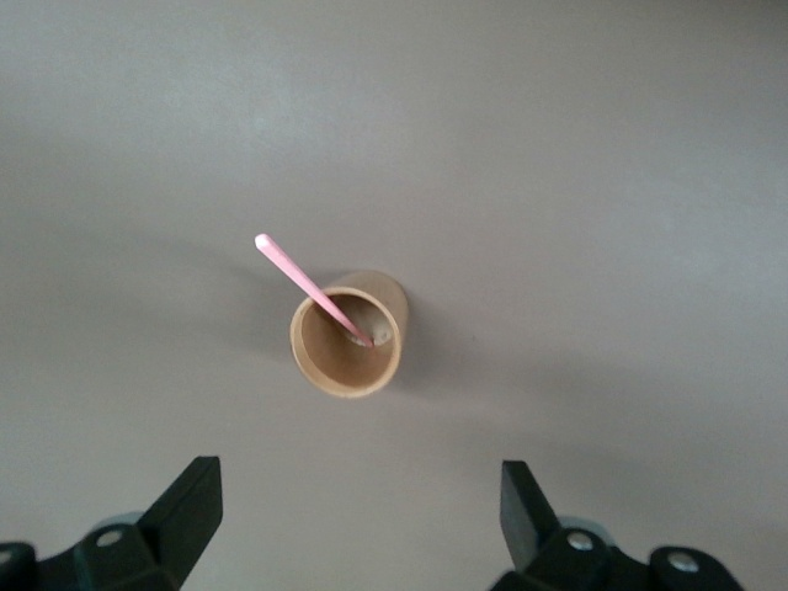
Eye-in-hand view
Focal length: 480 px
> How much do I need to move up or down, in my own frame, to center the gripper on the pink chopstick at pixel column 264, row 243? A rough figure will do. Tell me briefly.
Looks like 78 mm up.
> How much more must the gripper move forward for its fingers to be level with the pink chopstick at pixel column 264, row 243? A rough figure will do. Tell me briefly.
Roughly 101 mm ahead of the tips.
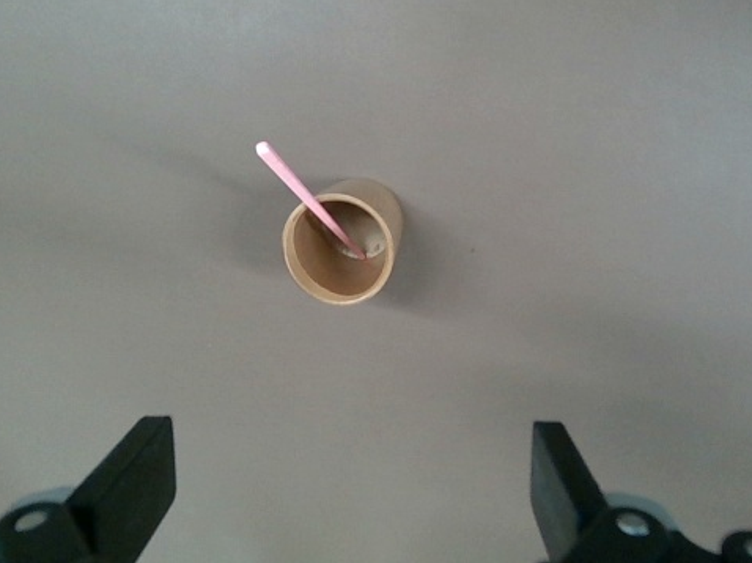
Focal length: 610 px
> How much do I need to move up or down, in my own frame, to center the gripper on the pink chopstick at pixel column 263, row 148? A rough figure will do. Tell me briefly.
Looks like 75 mm up.
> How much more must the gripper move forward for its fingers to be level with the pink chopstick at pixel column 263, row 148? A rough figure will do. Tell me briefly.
Roughly 203 mm ahead of the tips.
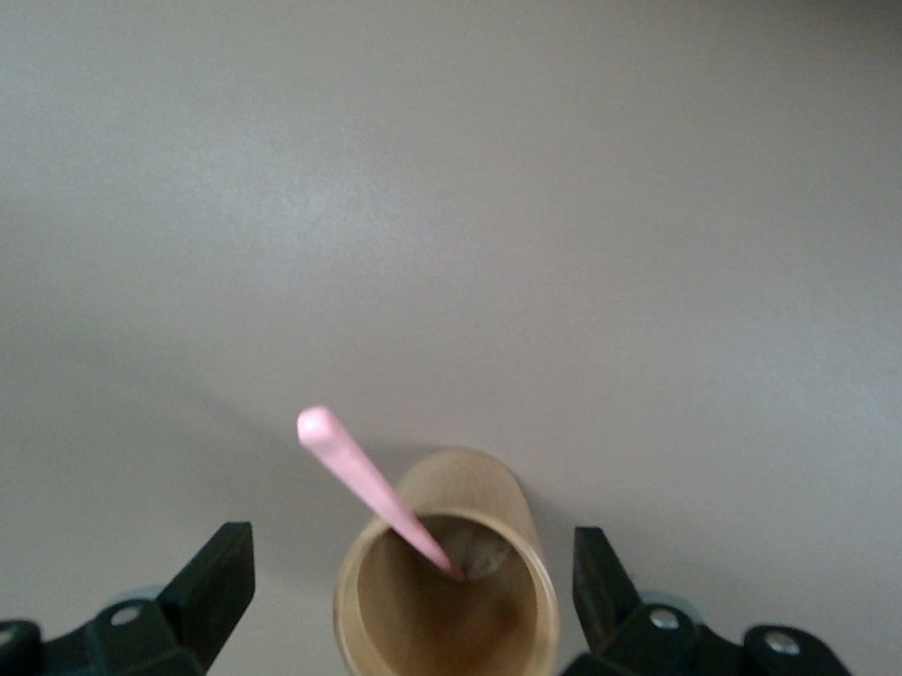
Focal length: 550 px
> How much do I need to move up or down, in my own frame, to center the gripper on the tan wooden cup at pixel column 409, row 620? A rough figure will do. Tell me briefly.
Looks like 78 mm down.
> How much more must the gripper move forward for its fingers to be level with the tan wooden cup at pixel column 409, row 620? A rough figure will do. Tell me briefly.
Roughly 76 mm ahead of the tips.
